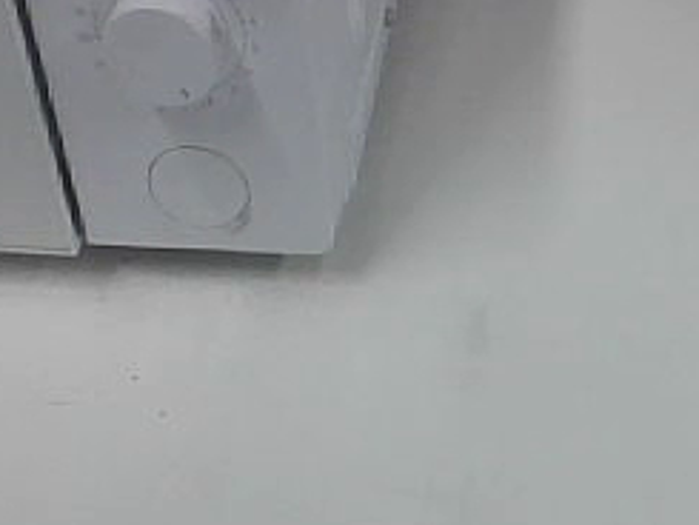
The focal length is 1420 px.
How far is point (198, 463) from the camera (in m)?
0.476
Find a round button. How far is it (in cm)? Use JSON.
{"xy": [201, 189], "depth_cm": 49.8}
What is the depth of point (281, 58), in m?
0.460
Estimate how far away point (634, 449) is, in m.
0.482
